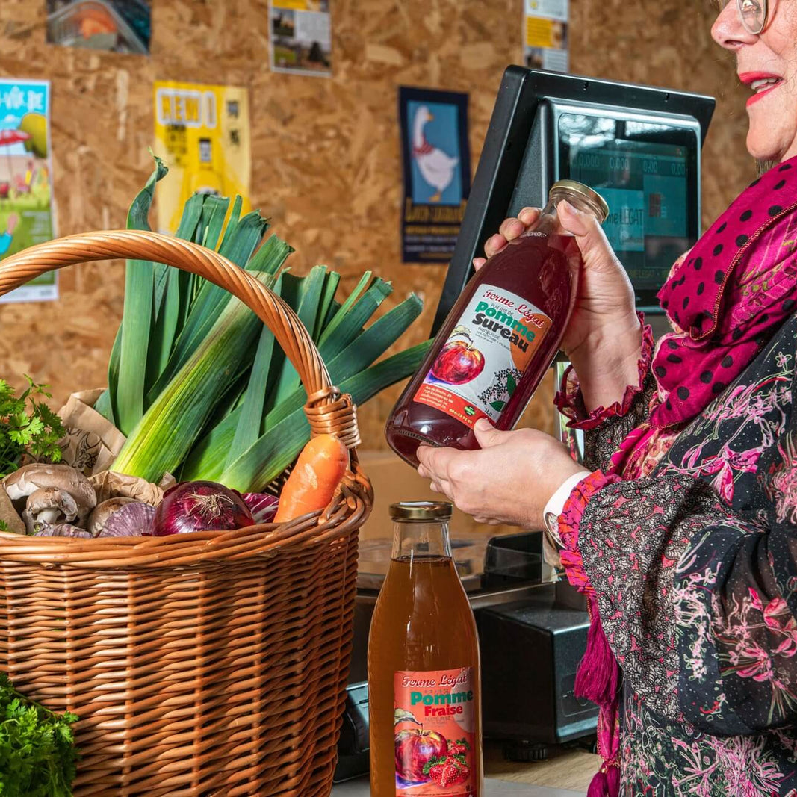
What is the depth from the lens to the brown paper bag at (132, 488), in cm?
105.9
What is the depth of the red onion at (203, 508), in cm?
91.8
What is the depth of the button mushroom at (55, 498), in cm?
94.9
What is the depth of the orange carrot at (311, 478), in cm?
94.4
